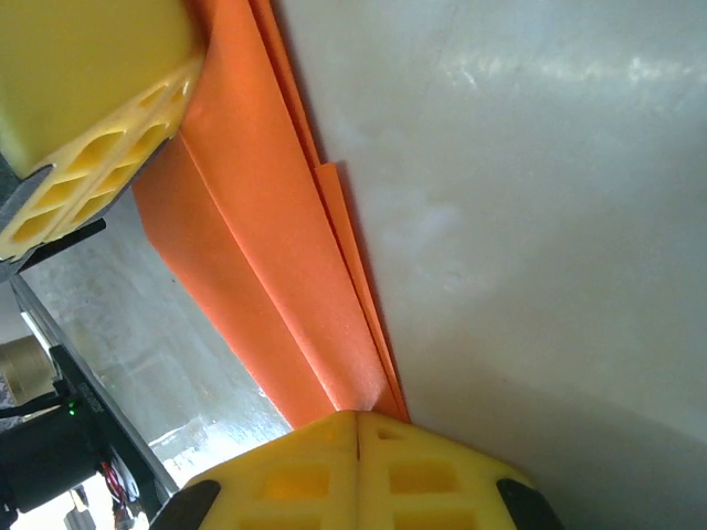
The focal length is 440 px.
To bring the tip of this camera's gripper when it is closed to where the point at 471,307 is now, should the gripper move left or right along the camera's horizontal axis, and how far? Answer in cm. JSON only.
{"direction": "right", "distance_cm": 1.7}

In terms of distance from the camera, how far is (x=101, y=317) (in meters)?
0.245

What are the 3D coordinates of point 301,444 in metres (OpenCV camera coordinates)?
(-0.009, 0.030, 0.075)

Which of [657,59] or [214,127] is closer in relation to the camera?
[657,59]

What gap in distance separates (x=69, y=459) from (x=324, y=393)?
31.4 cm

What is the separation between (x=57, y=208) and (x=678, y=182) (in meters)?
0.104

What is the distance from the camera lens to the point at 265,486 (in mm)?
66

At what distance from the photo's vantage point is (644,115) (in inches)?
1.70

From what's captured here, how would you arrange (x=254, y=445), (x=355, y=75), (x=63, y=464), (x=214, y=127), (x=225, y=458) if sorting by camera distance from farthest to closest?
1. (x=63, y=464)
2. (x=225, y=458)
3. (x=254, y=445)
4. (x=214, y=127)
5. (x=355, y=75)

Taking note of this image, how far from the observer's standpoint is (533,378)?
0.061 metres

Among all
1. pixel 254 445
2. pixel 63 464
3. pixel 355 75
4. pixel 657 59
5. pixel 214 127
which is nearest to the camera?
pixel 657 59

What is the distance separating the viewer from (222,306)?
124 millimetres

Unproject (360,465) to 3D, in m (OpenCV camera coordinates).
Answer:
(0.001, 0.031, 0.068)

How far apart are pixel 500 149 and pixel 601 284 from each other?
2.0 cm

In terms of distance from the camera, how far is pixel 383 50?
62 mm

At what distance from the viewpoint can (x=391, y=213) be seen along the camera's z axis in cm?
7.0

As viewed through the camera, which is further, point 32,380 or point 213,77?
point 32,380

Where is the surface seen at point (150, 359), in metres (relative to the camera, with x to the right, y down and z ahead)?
(-0.093, 0.041, 0.197)

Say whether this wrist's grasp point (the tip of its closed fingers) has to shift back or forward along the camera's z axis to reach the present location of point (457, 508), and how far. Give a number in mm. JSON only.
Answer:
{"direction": "back", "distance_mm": 35}

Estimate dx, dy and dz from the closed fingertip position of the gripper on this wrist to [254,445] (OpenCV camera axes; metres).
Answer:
(-0.033, 0.022, 0.048)

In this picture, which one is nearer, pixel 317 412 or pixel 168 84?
pixel 168 84

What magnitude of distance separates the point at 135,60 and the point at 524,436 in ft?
0.290

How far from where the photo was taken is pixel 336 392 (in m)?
0.096

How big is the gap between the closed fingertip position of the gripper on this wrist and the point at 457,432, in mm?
26

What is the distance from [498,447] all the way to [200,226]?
0.089m

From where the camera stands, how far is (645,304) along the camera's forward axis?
0.048m
